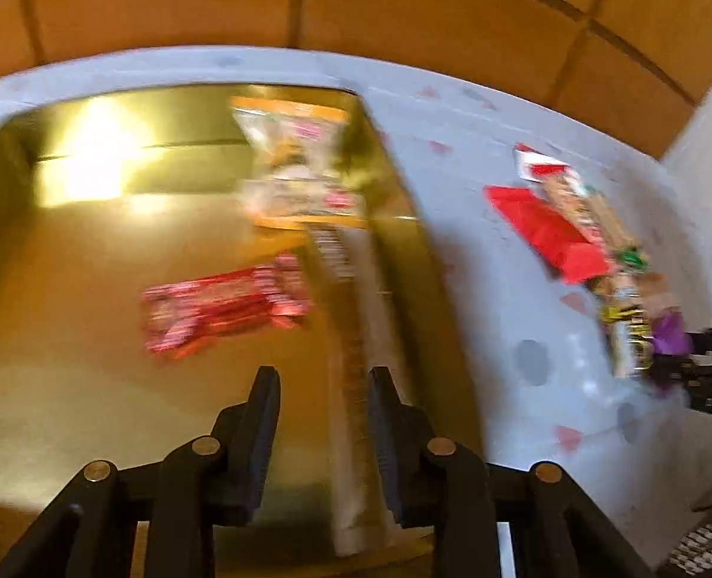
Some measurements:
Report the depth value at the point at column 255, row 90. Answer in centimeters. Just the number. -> 20.8
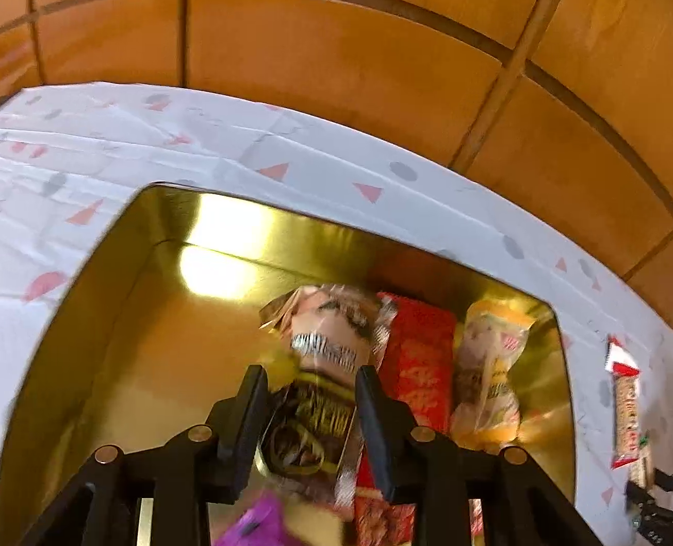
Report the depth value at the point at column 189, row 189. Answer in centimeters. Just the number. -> 15.3
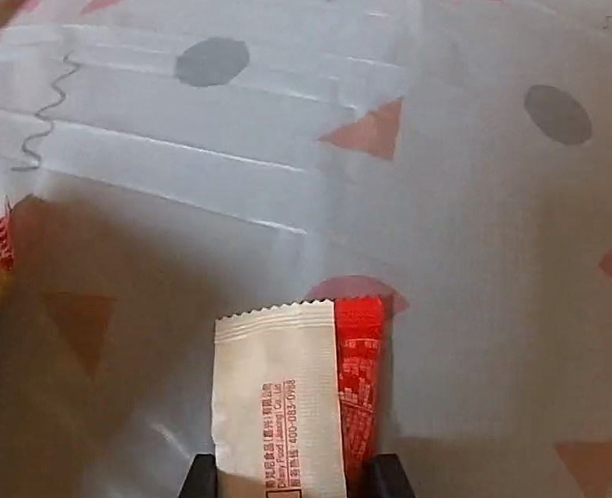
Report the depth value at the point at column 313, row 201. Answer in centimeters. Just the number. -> 14.8
